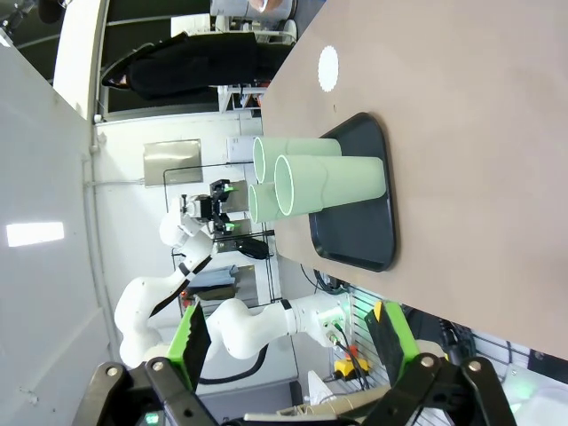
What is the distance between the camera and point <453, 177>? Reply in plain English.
Estimated at 0.346 m.
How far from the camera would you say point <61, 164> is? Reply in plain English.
Depth: 2.840 m.
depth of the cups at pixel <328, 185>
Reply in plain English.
It's roughly 0.439 m from the lens.
